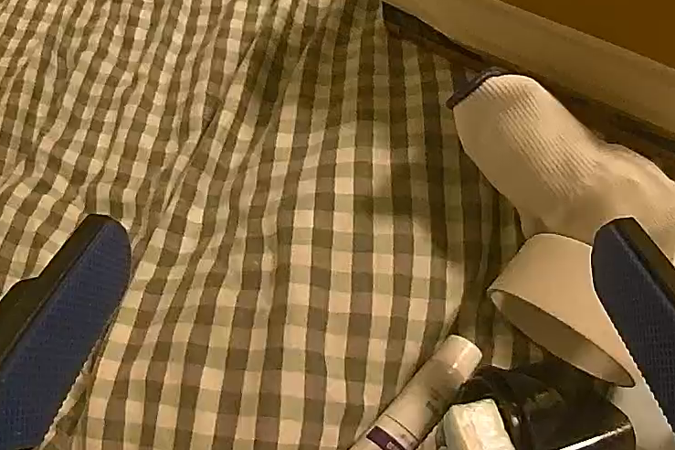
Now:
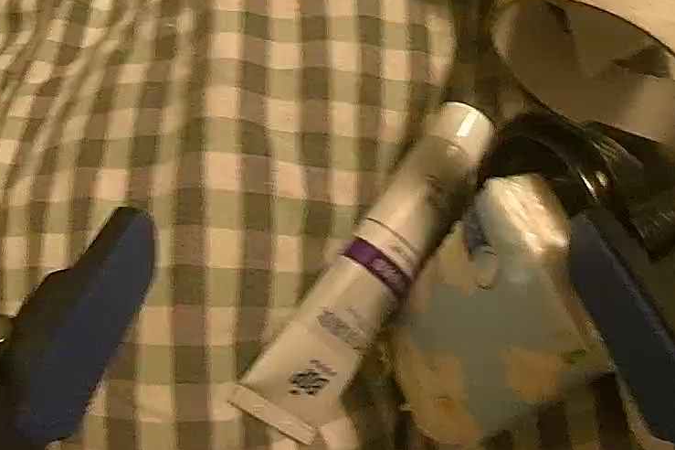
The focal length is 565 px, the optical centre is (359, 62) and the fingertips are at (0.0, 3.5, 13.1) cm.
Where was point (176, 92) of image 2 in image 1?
[260, 320]
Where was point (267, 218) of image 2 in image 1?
[319, 414]
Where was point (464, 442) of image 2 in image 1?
out of view
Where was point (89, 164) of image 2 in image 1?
[195, 362]
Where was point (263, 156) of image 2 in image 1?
[320, 375]
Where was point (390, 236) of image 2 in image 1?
[398, 427]
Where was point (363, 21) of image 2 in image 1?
[397, 278]
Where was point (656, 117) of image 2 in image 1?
[598, 365]
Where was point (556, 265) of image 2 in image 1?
out of view
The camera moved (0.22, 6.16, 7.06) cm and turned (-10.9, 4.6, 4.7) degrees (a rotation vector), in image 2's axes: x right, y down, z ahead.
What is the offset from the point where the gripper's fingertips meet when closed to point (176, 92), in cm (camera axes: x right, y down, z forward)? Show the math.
Same point in image 1: (260, 320)
Lens distortion: too large to triangulate
Depth ≈ 16.1 cm
Right of the camera ≈ -5.4 cm
Down from the camera ≈ 0.9 cm
Offset = (right, down, depth) - fingertips = (-5.4, 0.9, 16.1) - (0.0, 3.5, 13.1) = (-5.4, -2.6, 3.0) cm
Between the fingers? no
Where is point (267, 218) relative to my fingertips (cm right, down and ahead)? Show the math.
Same point in image 1: (319, 414)
Lens distortion: too large to triangulate
Depth ≈ 14.4 cm
Right of the camera = (x - centre x) × depth / focal length = (267 - 359) × 14.4 / 565 = -2.3 cm
Down from the camera = (y - centre y) × depth / focal length = (218 - 62) × 14.4 / 565 = 4.0 cm
Offset = (right, down, depth) - fingertips = (-2.3, 4.0, 14.4) - (0.0, 3.5, 13.1) = (-2.3, 0.5, 1.3) cm
Between the fingers? maybe
